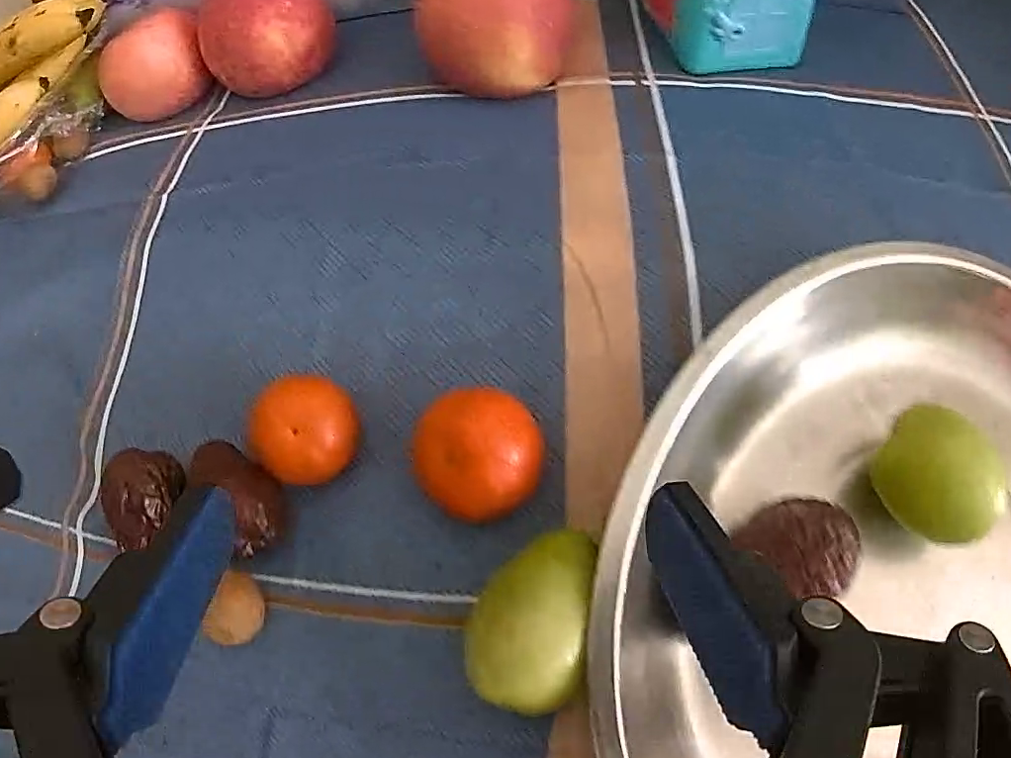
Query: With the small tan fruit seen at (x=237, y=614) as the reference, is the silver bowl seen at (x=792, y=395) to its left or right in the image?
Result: Right.
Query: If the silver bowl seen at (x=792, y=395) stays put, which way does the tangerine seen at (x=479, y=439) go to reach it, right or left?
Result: Right.
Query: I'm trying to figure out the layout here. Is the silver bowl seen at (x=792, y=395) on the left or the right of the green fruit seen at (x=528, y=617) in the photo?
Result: Right.
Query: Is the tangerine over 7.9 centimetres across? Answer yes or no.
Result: No.
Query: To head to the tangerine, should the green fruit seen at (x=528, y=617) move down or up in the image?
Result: Up.
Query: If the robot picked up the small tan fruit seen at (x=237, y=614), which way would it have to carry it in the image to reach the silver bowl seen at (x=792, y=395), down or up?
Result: Up.
